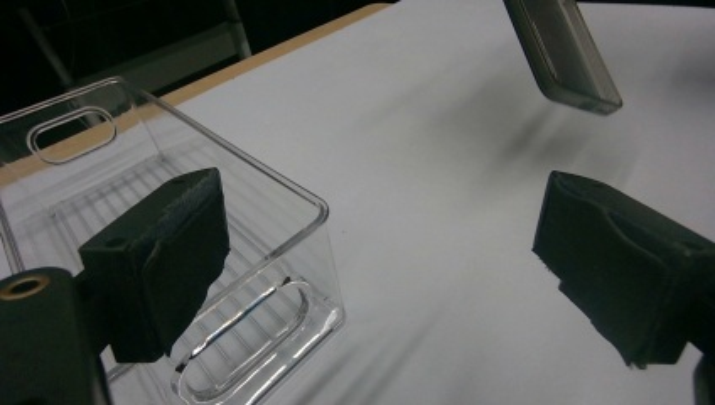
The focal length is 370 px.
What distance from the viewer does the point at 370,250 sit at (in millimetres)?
216

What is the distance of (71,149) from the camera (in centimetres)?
29.6

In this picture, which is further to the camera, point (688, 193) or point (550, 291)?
point (688, 193)

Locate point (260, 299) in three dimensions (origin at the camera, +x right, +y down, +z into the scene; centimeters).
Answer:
(-3.4, 3.5, 13.1)

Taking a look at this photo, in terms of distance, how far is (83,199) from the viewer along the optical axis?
0.286 metres

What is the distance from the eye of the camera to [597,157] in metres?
0.256

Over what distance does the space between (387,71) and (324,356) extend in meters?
0.329

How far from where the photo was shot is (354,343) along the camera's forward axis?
174 mm

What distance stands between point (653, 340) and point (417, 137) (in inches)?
9.74

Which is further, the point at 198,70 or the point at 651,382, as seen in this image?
the point at 198,70

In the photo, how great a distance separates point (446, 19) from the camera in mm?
529

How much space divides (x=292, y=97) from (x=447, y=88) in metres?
0.161

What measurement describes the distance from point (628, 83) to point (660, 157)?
11.9cm

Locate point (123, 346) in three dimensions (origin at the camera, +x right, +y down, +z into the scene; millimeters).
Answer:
(-43, 27, 67)

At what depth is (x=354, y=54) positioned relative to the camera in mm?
462

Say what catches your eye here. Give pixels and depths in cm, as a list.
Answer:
- tray [279,253]: 12.8 cm

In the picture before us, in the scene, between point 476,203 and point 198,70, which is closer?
point 476,203

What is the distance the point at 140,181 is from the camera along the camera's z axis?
295 millimetres
